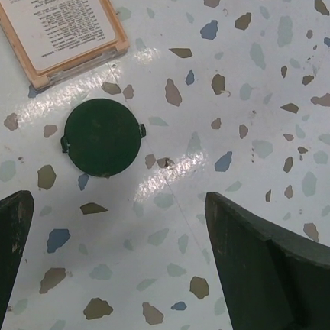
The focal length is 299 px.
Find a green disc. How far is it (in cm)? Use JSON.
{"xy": [103, 137], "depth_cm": 20.1}
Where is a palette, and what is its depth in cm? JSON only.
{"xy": [55, 23], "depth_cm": 18.9}
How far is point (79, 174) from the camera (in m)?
0.202
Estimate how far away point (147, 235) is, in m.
0.215
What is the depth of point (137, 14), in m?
0.215
